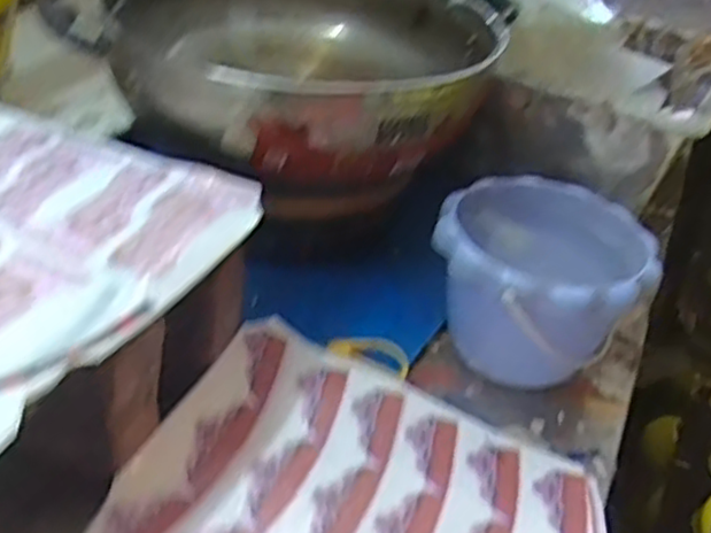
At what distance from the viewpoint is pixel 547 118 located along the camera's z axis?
82.8cm

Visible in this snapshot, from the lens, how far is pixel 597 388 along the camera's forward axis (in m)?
0.663

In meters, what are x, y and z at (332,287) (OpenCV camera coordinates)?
(-0.021, 0.019, 0.730)

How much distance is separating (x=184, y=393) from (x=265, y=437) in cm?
6.4

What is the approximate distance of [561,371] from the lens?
0.607m

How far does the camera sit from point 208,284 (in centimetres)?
52.4

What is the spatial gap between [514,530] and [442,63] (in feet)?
1.398

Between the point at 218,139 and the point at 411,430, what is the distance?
0.819ft

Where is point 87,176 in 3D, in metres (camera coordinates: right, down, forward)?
(-0.181, -0.061, 0.550)

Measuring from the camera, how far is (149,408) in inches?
19.73

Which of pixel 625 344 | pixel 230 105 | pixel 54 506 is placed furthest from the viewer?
pixel 625 344

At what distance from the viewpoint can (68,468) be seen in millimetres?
516

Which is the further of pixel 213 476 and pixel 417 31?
pixel 417 31

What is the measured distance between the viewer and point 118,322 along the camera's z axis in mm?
431

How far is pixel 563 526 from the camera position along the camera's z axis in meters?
0.535

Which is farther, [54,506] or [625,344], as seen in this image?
[625,344]

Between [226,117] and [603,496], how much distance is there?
1.194 feet

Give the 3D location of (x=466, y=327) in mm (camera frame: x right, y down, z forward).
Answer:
(84, 46, 625)

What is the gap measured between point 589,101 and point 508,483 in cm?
43.2

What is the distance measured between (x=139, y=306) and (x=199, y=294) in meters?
0.072

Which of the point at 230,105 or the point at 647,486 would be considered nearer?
the point at 230,105

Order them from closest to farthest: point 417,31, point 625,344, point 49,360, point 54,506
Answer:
point 49,360 < point 54,506 < point 625,344 < point 417,31

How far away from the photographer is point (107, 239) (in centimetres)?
49.3
